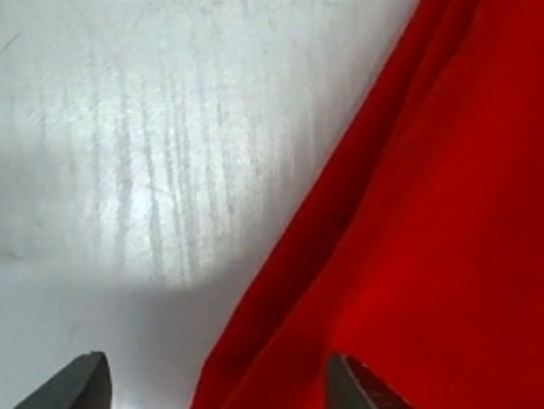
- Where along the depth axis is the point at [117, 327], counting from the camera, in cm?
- 17.3 cm
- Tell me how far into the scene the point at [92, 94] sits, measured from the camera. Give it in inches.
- 6.6 in
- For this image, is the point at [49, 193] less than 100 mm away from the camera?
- nope
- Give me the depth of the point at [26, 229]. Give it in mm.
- 164 mm
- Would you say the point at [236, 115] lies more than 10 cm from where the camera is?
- yep
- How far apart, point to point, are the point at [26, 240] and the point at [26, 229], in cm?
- 0.2 cm
